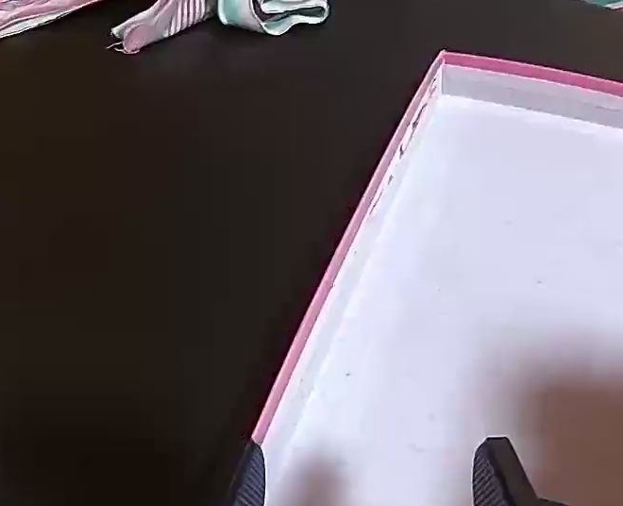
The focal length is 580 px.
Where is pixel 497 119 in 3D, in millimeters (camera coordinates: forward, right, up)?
(328, 109, 81)

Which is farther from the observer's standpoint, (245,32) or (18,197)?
(245,32)

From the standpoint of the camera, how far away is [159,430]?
0.728ft

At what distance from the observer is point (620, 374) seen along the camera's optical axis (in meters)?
0.210

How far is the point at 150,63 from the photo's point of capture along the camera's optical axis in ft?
1.378

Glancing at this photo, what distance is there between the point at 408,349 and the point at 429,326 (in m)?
0.015

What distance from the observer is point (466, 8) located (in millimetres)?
439

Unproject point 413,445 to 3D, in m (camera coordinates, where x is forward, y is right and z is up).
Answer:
(0.203, 0.037, -0.071)

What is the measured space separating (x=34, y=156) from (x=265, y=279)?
8.16 inches

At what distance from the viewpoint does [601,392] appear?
0.206 metres

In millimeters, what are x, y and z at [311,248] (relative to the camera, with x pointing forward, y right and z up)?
(277, 0, 2)

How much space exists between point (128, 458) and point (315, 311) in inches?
3.78

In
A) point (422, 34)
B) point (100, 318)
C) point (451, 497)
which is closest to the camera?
point (451, 497)

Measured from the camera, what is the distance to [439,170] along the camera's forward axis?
0.991 feet

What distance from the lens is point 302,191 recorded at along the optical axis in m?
0.305

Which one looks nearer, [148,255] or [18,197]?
[148,255]

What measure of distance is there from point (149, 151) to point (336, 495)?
0.778ft

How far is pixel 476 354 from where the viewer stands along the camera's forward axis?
226mm

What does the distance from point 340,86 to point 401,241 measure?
145mm

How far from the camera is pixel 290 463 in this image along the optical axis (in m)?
0.204

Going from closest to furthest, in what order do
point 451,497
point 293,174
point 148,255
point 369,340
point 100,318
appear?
point 451,497 → point 369,340 → point 100,318 → point 148,255 → point 293,174

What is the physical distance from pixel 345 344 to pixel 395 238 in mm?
62

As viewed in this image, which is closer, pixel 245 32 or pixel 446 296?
pixel 446 296
